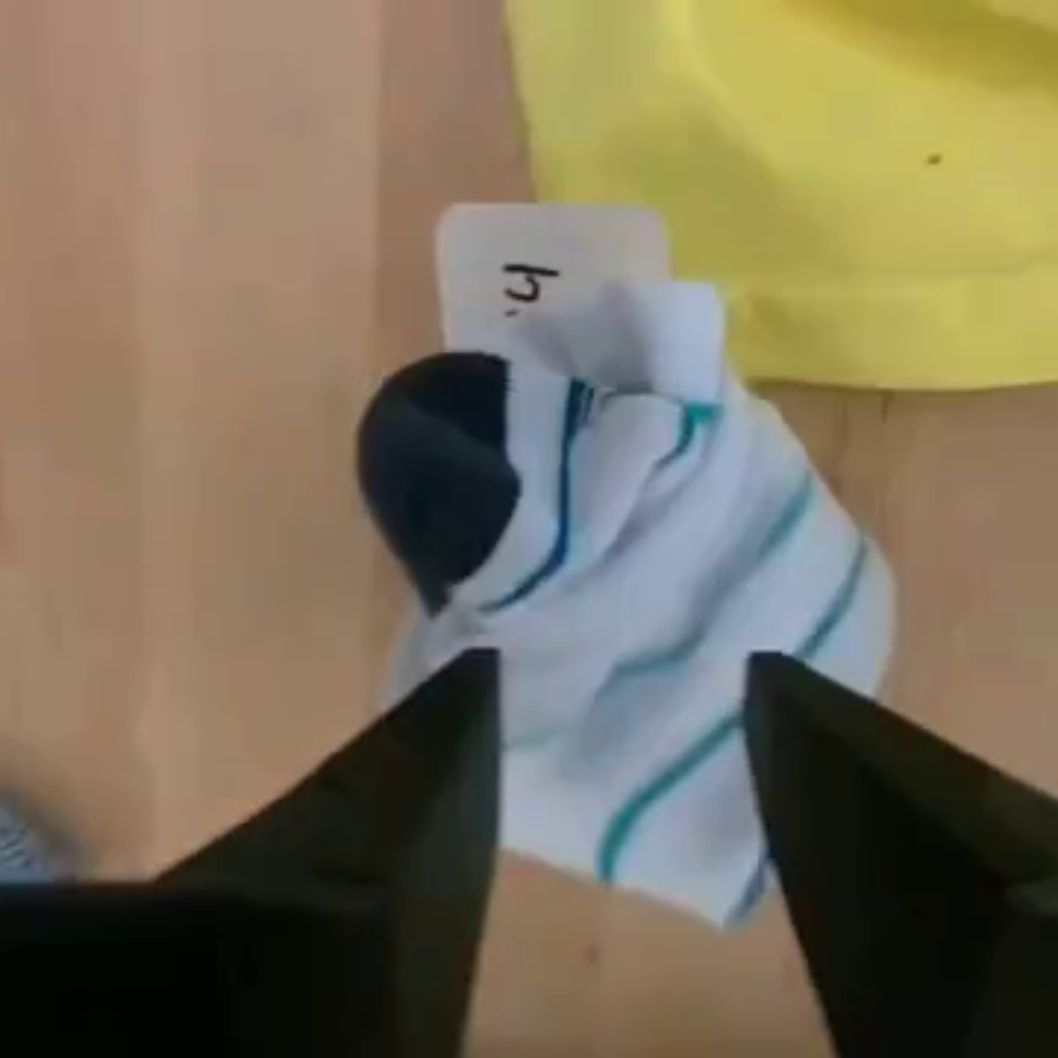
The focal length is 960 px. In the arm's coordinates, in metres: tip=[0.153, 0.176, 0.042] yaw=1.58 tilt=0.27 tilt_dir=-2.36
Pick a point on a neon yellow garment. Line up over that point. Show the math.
Neon yellow garment: at (988, 177)
Where the gripper would land: (651, 668)
Error right in the image ≈ 0.045 m
Error up in the image ≈ 0.065 m
Image right, in the arm's axes = (cos(yaw), sin(yaw)) = (cos(1.58), sin(1.58)) = (-0.009, 1.000)
Image up, in the arm's axes = (-sin(yaw), cos(yaw)) = (-1.000, -0.009)
Move = error right · image right + error up · image up = 0.045 · (-0.009, 1.000) + 0.065 · (-1.000, -0.009) = (-0.065, 0.044) m
Goal = tip + move = (0.153, 0.176) + (-0.065, 0.044) = (0.088, 0.220) m
Length of the move = √((-0.065)² + 0.044²) = 0.078 m
Already lined up (within 0.02 m)? 0.078 ≥ 0.02, so no
